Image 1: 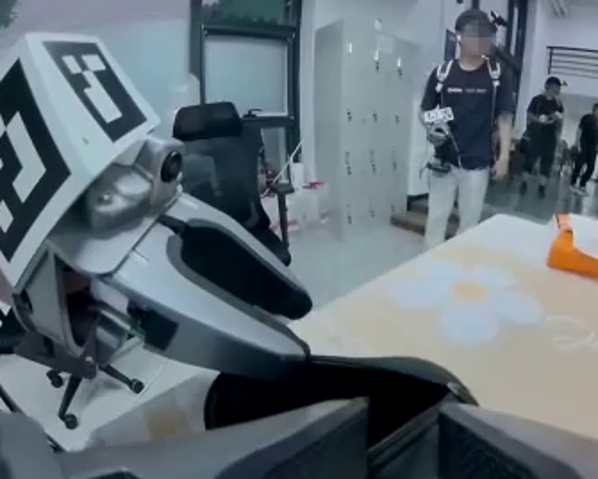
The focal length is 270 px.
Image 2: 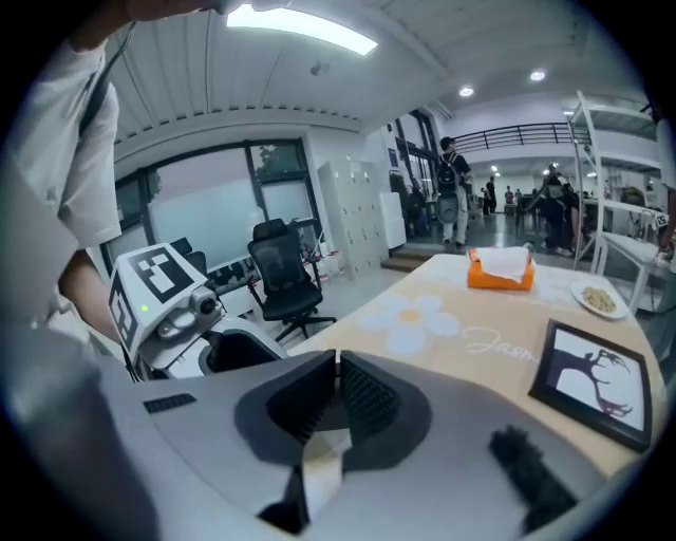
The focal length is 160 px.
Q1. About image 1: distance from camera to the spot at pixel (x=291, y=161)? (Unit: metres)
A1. 2.75

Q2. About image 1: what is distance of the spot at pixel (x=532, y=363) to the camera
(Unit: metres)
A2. 0.16

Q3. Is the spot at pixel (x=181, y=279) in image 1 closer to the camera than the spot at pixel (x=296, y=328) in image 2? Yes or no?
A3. Yes.

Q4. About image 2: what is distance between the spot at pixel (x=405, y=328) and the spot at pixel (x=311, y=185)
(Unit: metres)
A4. 2.86

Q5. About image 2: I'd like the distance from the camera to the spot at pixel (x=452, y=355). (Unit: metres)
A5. 0.18

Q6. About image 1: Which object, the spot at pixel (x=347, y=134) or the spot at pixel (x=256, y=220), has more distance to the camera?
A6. spot at pixel (x=347, y=134)

